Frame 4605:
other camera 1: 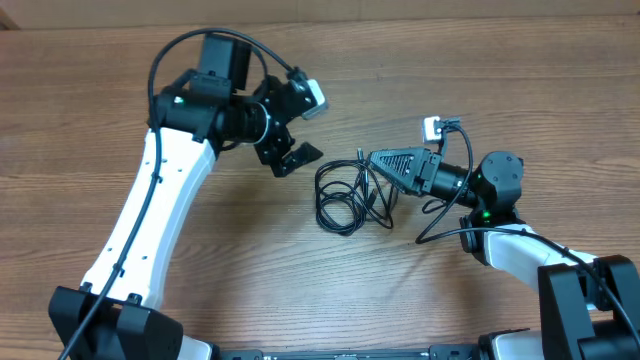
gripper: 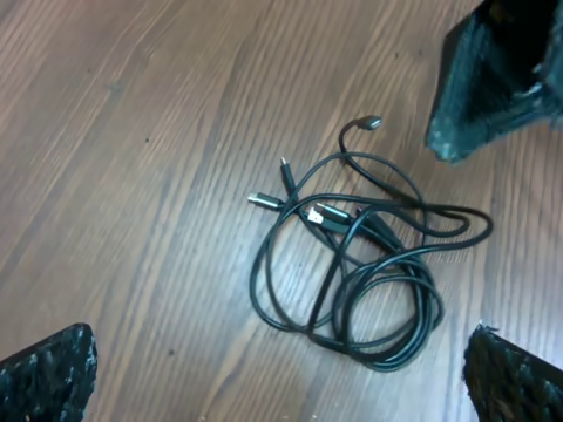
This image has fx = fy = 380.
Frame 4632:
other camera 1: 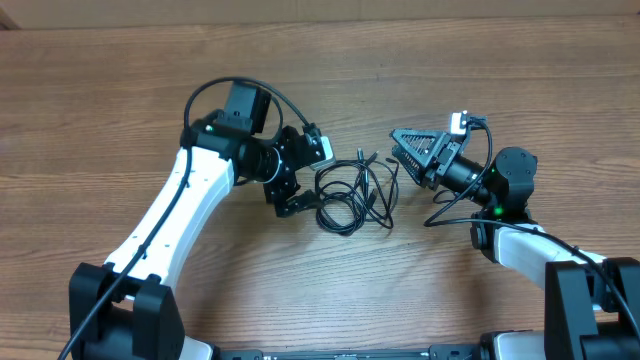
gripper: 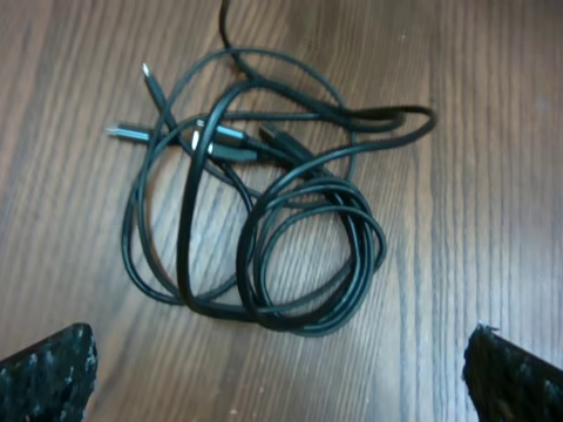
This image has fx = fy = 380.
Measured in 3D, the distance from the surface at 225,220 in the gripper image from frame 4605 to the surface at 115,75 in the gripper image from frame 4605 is 20 cm.
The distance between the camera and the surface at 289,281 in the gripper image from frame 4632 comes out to 24 cm.
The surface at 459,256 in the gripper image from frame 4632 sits 26 cm from the camera.
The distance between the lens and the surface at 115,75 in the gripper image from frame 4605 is 39 cm.
